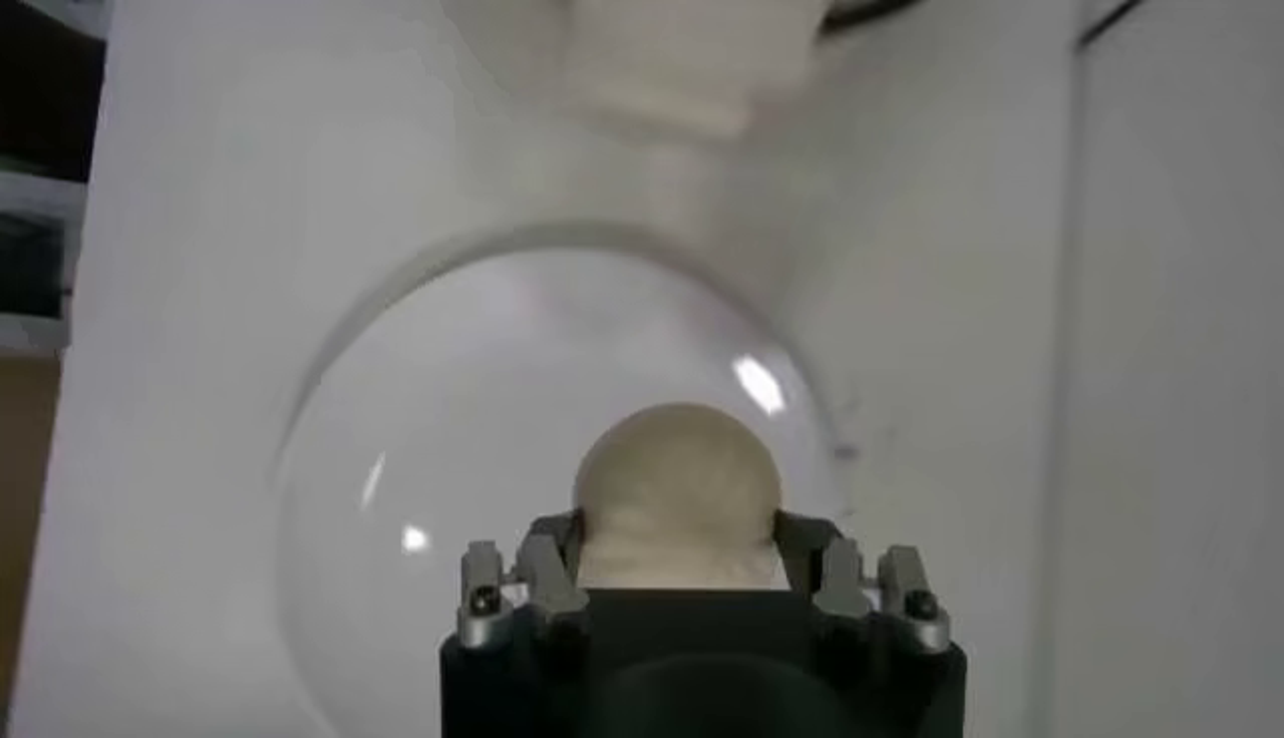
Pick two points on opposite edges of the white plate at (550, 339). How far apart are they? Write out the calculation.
True size ≈ 32.2 cm
Edge pixels: (277, 591), (762, 328)
Apparent size = √((762 − 277)² + (591 − 328)²) = 552 px
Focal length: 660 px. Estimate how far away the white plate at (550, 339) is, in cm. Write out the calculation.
Depth = focal length × true size ÷ apparent size = 660 × 32.2 ÷ 552 = 38.5 cm
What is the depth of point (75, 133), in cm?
73.4
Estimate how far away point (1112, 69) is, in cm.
46.2
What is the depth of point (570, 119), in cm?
39.9
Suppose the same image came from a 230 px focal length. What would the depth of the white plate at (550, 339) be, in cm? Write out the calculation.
Depth = focal length × true size ÷ apparent size = 230 × 32.2 ÷ 552 = 13.4 cm
